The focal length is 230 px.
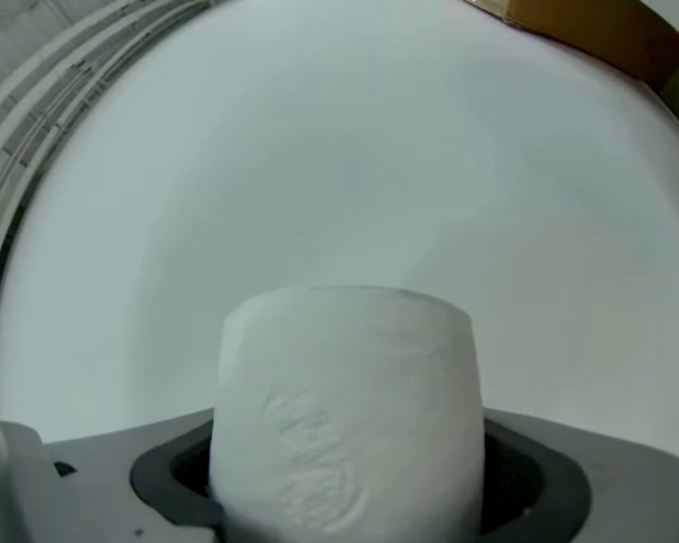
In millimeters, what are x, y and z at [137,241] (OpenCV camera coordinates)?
(-200, -33, 185)

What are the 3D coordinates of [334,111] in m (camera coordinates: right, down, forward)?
(-0.006, -0.161, 0.208)

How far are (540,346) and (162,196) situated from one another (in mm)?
351

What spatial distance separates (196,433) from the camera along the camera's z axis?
0.060 metres

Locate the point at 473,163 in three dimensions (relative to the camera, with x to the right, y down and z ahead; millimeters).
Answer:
(112, -93, 169)

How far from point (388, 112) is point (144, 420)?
1.139ft

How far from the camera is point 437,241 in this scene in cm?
15.2

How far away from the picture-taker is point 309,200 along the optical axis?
0.174 m

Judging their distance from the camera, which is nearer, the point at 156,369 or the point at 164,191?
the point at 156,369

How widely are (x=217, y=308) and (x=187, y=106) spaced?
1.017 ft

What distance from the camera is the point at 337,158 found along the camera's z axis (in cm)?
18.6

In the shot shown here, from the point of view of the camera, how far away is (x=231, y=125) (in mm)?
222

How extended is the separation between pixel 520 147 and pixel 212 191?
0.288 meters

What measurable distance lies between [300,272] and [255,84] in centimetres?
27.8

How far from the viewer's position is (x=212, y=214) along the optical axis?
0.596 ft

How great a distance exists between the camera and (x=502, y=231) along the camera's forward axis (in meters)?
0.147

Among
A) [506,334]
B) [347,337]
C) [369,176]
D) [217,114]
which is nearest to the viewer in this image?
[347,337]

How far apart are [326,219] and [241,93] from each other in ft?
0.780

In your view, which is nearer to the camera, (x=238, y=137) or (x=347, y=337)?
(x=347, y=337)

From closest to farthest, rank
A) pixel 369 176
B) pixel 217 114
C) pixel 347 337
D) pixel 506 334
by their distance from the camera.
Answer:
pixel 347 337
pixel 506 334
pixel 369 176
pixel 217 114

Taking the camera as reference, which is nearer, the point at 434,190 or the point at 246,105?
the point at 434,190

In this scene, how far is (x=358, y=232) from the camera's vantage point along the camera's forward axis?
0.161m

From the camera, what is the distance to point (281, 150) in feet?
0.645
